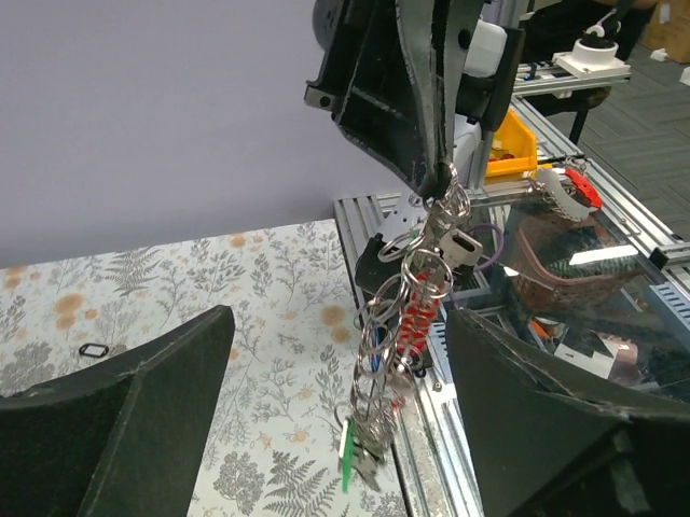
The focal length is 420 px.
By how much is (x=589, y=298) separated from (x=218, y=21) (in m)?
0.713

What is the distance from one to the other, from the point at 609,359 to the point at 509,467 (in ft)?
1.960

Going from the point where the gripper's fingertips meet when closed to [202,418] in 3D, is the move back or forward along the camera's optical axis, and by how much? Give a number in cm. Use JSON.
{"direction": "back", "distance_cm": 2.9}

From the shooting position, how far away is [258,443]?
524 mm

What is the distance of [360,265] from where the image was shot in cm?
55.0

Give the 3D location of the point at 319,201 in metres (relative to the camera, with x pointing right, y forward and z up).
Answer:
(-0.058, 0.870, 0.129)

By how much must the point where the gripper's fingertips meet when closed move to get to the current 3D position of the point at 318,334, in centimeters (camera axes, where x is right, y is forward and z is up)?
(-4.0, 48.8, -8.8)

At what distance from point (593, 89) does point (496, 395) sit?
1.629 metres

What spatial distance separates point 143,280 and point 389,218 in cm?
46.2

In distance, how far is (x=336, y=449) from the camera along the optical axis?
513mm

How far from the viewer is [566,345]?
0.605m

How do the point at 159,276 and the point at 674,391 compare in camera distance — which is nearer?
the point at 674,391

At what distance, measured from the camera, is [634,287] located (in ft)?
2.217

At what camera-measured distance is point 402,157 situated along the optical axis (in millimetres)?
194

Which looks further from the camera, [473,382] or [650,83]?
[650,83]

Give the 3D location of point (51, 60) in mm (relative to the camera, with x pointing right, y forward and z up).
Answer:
(-435, 609, 299)

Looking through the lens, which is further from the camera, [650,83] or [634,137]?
[650,83]

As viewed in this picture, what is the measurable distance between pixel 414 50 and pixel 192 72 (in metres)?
0.585

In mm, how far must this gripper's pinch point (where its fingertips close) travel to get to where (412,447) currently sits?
425

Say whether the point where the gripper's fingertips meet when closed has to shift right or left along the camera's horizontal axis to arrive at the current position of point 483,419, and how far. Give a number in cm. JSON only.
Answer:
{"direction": "right", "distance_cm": 4.1}

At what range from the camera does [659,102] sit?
2900 millimetres

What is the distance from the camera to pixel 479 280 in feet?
2.300

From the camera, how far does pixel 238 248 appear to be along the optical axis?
0.784 meters

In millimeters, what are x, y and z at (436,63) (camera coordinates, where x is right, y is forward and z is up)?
(40, 190, 92)

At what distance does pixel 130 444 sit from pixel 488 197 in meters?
0.863

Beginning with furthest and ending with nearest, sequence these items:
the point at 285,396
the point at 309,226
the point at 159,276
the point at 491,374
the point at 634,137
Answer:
the point at 634,137, the point at 309,226, the point at 159,276, the point at 285,396, the point at 491,374

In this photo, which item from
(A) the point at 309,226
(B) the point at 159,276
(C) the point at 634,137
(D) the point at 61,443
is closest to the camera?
(D) the point at 61,443
